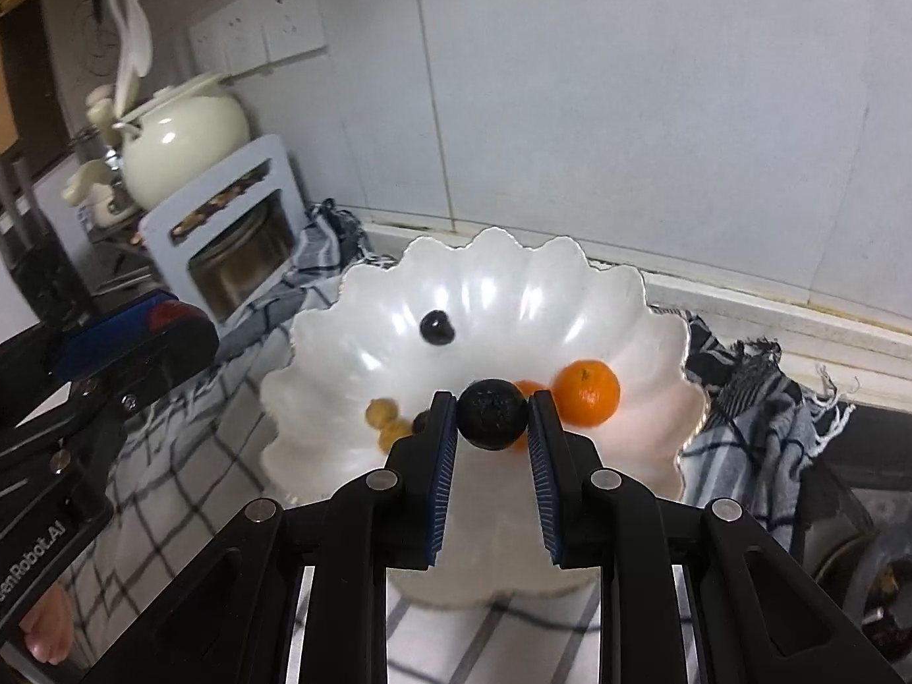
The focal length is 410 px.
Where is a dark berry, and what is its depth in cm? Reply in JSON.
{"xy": [437, 329], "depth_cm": 32.5}
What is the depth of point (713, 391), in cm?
26.2
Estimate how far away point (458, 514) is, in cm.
22.8
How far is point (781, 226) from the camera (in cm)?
25.2
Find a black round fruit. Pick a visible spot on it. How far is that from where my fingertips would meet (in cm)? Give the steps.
Where the fingertips would meet: pixel (495, 405), depth ≈ 12.9 cm
Black round fruit: pixel (490, 412), depth ≈ 11.5 cm
Ahead = object depth - fingertip depth = 11.5 - 12.9 = -1.4 cm
Right of the fingertips ≈ -0.2 cm
Down from the fingertips ≈ -0.2 cm
Straight-line distance = sqrt(ahead^2 + right^2 + down^2) = sqrt((-1.4)^2 + (-0.2)^2 + (-0.2)^2) = 1.4 cm
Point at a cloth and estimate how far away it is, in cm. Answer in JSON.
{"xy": [756, 412], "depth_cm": 23.3}
